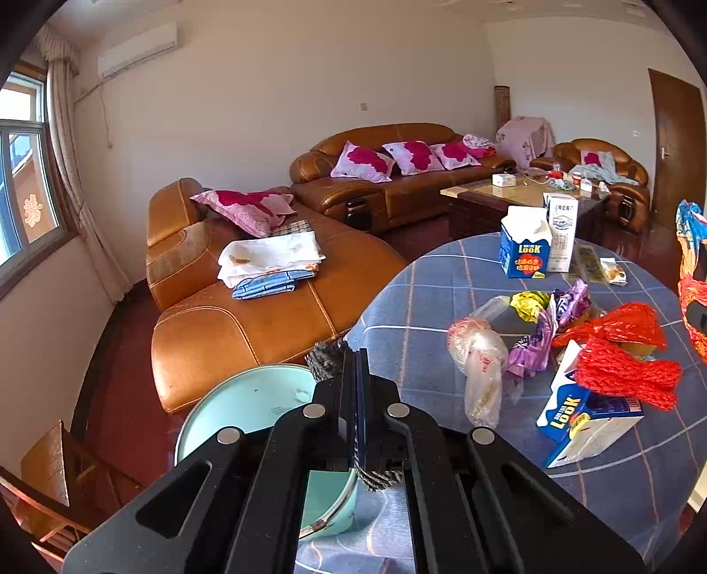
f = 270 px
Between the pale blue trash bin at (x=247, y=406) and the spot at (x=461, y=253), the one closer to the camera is the pale blue trash bin at (x=247, y=406).
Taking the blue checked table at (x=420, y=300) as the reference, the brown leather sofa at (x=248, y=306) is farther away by 48 centimetres.
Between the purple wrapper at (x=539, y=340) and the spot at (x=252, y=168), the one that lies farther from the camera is the spot at (x=252, y=168).
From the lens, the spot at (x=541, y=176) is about 155 centimetres away.
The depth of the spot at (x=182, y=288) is 98 centimetres.
